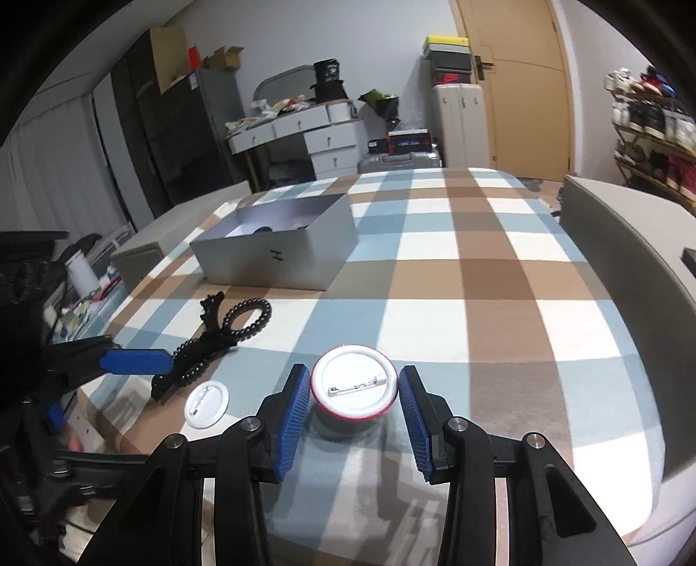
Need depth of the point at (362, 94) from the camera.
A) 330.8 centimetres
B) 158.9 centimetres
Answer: B
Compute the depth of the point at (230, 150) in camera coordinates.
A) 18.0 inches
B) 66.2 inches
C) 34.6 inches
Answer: B
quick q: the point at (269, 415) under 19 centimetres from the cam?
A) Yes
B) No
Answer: A
